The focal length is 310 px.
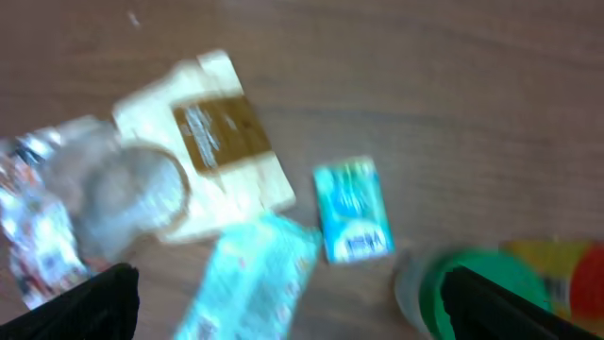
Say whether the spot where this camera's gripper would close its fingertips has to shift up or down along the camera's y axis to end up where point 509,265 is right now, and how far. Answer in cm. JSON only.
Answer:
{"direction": "down", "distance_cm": 2.0}

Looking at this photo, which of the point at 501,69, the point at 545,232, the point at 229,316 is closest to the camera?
the point at 229,316

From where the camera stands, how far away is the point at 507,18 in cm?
30.2

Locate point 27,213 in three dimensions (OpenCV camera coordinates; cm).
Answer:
(-22.4, 3.7, 25.0)

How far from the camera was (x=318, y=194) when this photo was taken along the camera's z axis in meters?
0.243

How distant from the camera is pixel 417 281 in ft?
0.637

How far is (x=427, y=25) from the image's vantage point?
0.991 ft

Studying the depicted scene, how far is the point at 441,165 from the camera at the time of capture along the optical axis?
0.270 meters

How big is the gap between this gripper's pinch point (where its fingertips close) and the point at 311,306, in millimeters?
170

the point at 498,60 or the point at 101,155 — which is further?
the point at 498,60

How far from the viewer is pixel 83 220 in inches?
9.08

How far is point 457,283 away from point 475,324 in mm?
11

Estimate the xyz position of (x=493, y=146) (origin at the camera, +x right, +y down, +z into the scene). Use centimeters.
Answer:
(17.4, -2.0, 27.3)

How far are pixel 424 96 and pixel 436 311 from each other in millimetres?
191

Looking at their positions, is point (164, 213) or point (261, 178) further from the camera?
point (261, 178)

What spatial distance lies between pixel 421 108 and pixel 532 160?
10.7cm

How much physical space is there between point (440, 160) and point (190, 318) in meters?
0.242

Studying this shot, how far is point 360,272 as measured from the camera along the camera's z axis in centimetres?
25.1

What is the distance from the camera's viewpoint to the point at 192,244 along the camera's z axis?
259 mm

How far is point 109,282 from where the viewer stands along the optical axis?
0.080m

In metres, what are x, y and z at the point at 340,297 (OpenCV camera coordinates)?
(0.033, 0.104, 0.247)

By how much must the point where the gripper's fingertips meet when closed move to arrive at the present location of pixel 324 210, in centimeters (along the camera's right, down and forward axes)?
(1.9, -0.3, 14.4)

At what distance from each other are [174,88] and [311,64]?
0.420ft

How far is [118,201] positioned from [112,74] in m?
0.144

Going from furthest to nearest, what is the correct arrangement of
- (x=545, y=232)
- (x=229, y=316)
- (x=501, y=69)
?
(x=501, y=69), (x=545, y=232), (x=229, y=316)

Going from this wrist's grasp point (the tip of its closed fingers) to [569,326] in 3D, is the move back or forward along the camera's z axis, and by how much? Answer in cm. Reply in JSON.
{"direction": "back", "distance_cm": 3.4}
